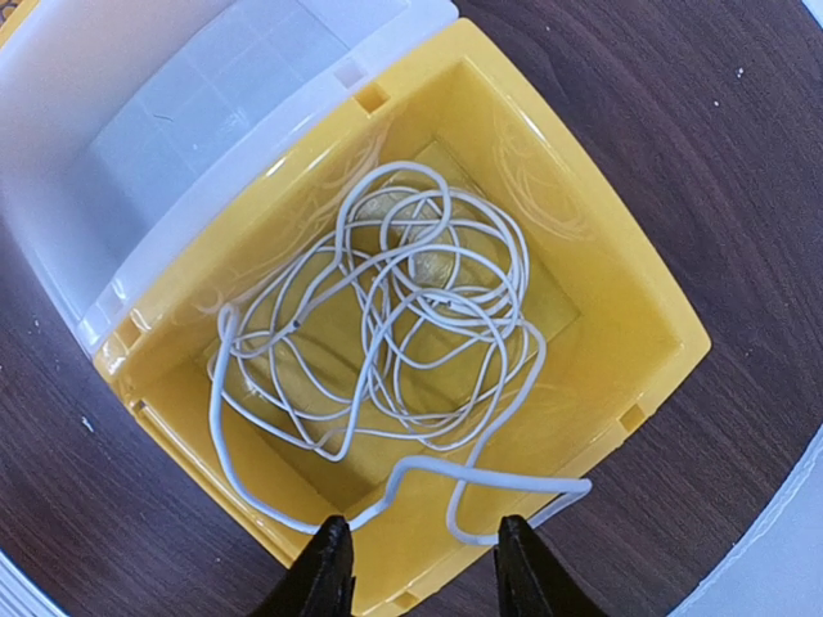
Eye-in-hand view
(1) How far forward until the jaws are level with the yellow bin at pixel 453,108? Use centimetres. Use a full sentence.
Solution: Ignoring sideways offset, the yellow bin at pixel 453,108 is ahead of the fingertips along the approach axis by 8.0 centimetres.
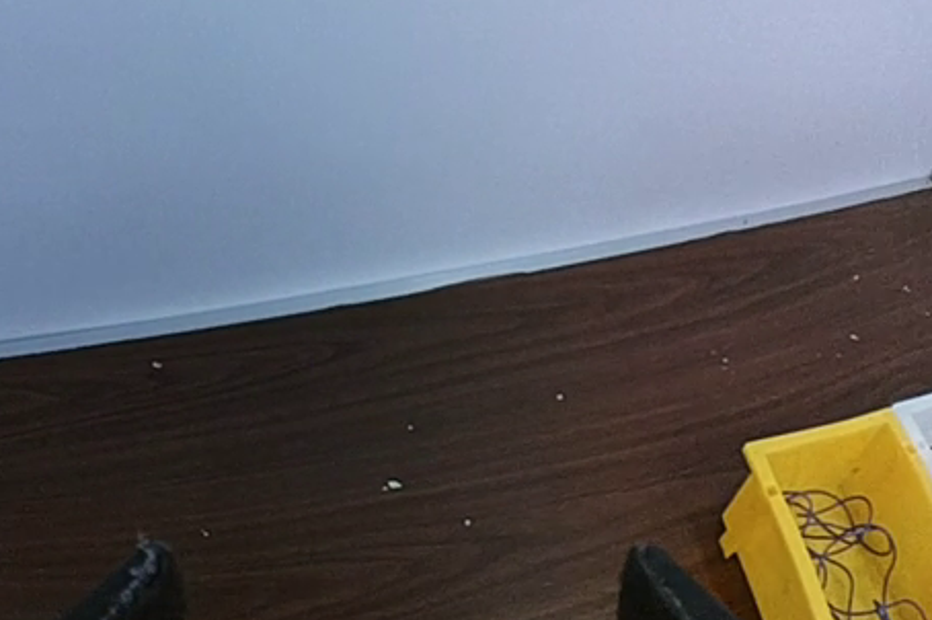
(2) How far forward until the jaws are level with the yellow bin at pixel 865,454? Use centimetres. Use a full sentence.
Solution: Ignoring sideways offset, the yellow bin at pixel 865,454 is ahead of the fingertips along the approach axis by 20.9 centimetres.
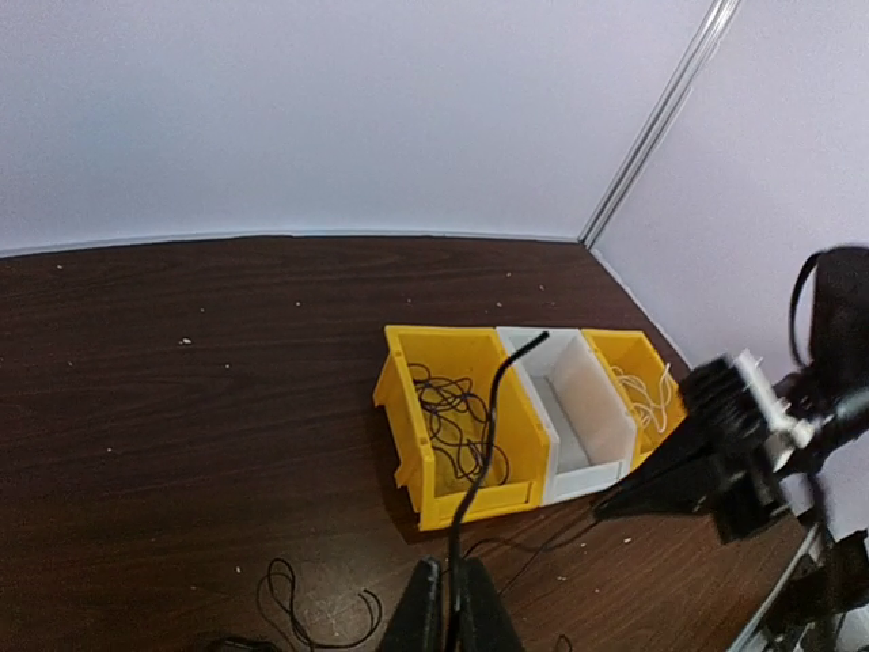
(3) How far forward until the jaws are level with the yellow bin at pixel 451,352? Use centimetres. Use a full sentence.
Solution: Ignoring sideways offset, the yellow bin at pixel 451,352 is ahead of the fingertips along the approach axis by 35.1 centimetres.
